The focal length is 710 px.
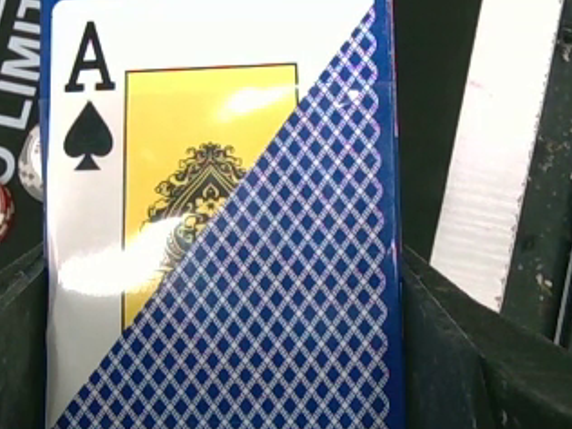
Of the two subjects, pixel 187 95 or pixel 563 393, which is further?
pixel 187 95

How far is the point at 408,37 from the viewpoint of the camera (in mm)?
357

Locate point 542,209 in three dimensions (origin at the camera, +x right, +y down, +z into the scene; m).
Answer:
(0.124, -0.003, 0.348)

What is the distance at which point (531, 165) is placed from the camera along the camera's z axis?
13.74 inches

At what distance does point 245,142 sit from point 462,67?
25.7cm

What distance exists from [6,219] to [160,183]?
25.9 centimetres

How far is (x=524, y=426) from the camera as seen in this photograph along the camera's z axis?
0.219 ft

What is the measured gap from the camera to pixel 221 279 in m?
0.121

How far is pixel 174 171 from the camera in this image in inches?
4.84

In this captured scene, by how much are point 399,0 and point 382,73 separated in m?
0.255

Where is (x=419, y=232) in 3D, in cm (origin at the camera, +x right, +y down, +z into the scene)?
(6.4, 0.8, 34.7)

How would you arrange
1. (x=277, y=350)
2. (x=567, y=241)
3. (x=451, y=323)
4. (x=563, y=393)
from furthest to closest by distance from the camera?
(x=567, y=241)
(x=277, y=350)
(x=451, y=323)
(x=563, y=393)

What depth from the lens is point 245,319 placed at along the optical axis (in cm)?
12.1

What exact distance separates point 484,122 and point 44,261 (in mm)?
272

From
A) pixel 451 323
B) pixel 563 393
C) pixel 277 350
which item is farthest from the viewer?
pixel 277 350

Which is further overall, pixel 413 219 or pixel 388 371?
pixel 413 219

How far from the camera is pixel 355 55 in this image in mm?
122

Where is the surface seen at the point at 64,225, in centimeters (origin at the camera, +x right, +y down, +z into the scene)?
(-3.9, 0.2, 12.3)

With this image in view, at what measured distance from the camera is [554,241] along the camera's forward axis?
0.347 m

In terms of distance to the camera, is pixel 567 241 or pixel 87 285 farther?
pixel 567 241

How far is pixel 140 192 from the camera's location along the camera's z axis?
12.3 centimetres

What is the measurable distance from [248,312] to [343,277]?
17 mm
